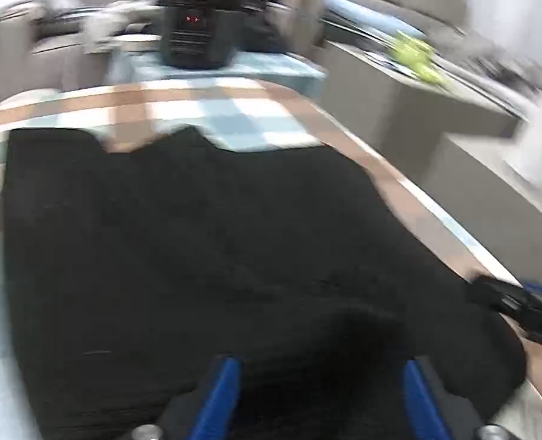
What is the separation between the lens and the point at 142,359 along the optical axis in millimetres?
202

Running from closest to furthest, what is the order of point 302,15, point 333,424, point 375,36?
point 333,424, point 375,36, point 302,15

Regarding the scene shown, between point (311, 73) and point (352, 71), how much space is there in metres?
0.328

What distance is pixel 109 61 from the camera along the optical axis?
4.788 ft

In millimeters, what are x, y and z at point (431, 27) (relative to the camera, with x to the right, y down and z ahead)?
(1559, -2063, 3176)

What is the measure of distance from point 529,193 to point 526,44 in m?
3.842

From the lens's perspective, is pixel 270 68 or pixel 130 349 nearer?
pixel 130 349

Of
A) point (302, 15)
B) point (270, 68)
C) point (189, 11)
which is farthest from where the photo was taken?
point (302, 15)

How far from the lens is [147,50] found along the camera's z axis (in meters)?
1.245

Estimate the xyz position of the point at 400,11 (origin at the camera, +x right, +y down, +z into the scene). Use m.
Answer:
(1.164, -2.085, 3.013)

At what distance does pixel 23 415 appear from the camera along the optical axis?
15.6 centimetres

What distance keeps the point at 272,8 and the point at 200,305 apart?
2013 millimetres

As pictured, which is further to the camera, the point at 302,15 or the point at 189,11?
the point at 302,15

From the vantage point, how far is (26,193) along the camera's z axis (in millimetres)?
300

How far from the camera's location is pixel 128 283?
0.244m

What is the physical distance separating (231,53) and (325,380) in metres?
1.132

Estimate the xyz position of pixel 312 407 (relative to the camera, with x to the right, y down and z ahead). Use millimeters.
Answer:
(23, 108, 193)

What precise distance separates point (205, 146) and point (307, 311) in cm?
25.2

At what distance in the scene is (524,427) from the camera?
19.3 centimetres

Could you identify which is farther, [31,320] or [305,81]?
[305,81]

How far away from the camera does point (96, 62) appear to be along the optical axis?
1.432m

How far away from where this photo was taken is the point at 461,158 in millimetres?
466

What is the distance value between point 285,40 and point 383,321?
5.080 ft
